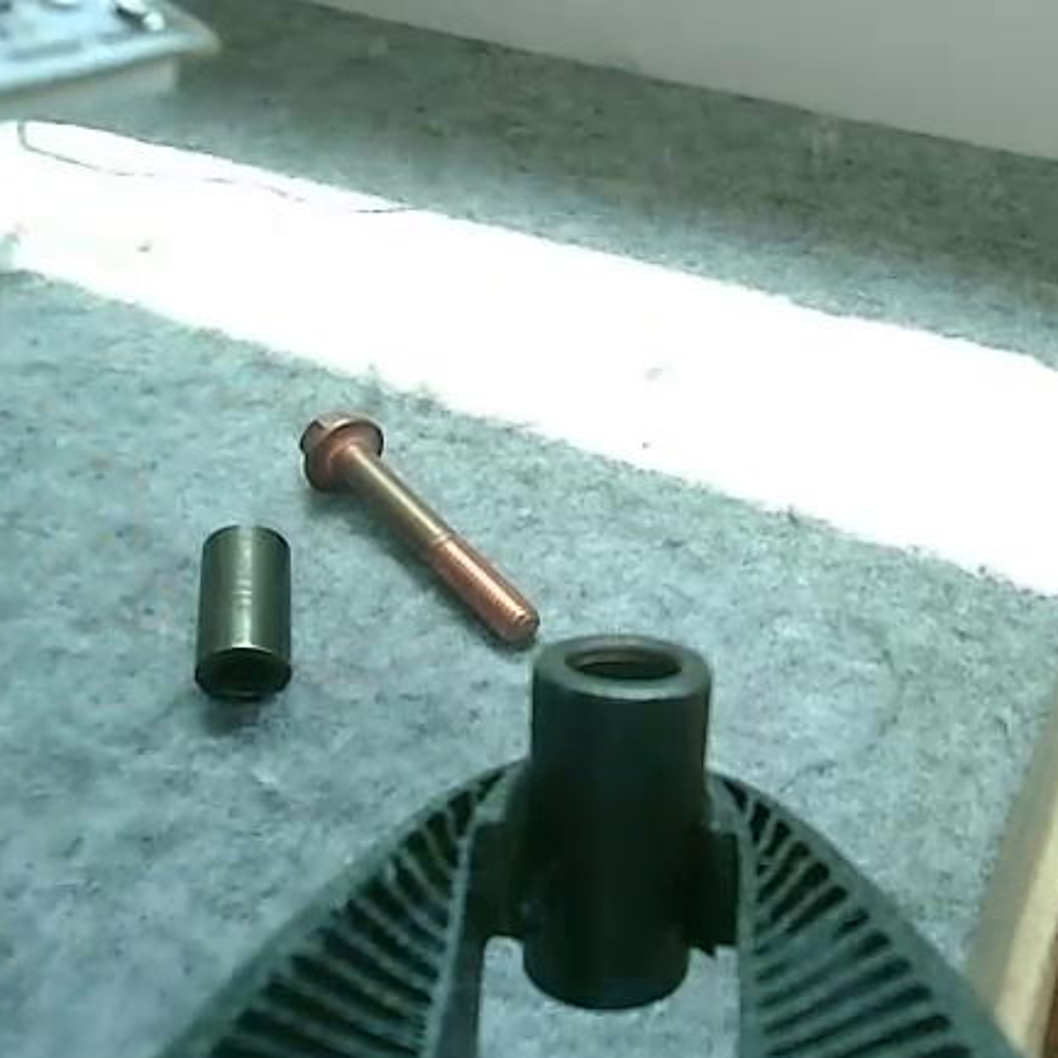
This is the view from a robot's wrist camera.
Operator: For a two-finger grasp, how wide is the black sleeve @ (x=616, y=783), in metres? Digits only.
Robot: 0.019
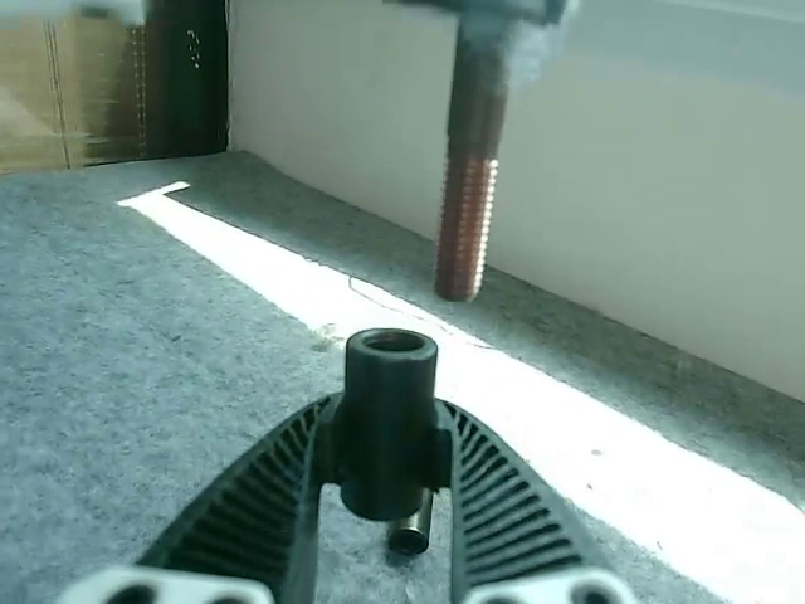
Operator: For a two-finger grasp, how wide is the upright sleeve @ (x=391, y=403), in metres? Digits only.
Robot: 0.020
